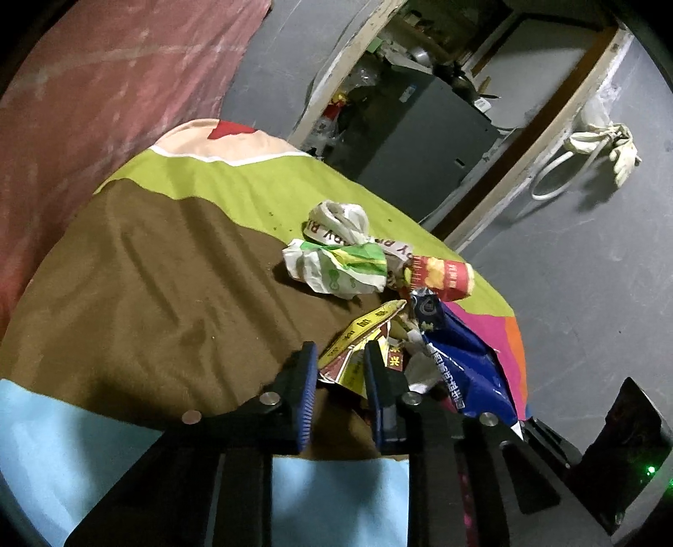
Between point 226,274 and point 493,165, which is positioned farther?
point 493,165

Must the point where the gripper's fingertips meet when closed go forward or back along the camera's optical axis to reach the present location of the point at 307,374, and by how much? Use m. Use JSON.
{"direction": "back", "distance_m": 0.039}

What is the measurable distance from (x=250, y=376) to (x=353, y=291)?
3.35 inches

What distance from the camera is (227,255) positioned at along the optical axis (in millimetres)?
146

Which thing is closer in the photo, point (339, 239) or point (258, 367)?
point (258, 367)

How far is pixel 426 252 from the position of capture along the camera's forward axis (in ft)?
0.989

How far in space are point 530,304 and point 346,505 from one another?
0.923 meters

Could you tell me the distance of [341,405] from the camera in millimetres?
125

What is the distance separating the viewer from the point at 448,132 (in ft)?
3.061

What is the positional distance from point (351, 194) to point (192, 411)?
28.3cm

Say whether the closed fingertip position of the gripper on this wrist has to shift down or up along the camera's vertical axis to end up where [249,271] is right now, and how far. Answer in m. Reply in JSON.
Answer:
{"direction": "up", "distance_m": 0.042}

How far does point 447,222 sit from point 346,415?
104.7 centimetres

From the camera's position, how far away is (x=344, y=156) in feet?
4.191

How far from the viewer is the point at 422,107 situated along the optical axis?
839 mm

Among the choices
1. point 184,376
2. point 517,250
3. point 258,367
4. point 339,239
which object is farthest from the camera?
point 517,250

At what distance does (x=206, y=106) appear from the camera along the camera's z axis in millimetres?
328

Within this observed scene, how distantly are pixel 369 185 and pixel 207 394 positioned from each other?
45.78 inches

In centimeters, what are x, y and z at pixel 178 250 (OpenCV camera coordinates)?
(-9.3, -1.9, 12.9)

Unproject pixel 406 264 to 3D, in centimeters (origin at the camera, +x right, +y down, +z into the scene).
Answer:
(5.2, -1.4, 19.1)

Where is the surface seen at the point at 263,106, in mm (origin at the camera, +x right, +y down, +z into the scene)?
(-186, -442, 514)

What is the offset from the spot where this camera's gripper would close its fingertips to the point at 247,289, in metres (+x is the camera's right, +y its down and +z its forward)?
(-0.051, -0.031, 0.010)

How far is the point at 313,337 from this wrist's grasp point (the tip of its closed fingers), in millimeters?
21

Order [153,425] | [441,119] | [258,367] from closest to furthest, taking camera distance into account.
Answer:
[153,425], [258,367], [441,119]

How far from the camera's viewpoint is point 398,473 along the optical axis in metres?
0.107

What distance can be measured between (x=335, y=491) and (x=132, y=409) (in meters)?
0.097

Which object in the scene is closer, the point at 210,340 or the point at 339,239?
the point at 210,340

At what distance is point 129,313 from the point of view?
0.296 ft
